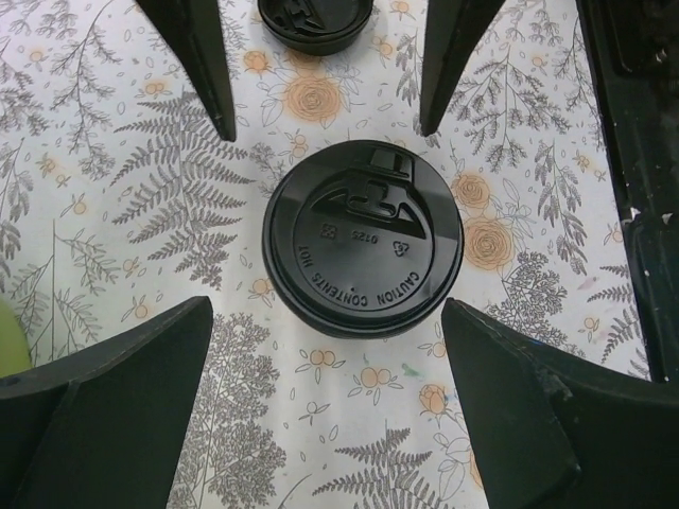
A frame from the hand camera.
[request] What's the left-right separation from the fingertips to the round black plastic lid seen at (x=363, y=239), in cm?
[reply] Roughly 1.5 centimeters right for the round black plastic lid seen at (x=363, y=239).
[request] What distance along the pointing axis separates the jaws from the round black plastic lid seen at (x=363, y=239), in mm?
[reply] Approx. 36 millimeters.
